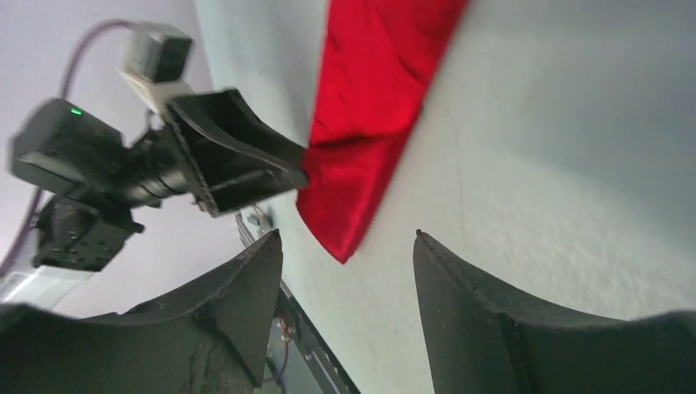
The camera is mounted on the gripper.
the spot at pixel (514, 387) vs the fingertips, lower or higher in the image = lower
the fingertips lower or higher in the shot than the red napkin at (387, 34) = lower
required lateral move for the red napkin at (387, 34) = right
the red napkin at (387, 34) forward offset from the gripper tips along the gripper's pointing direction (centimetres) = 10.5
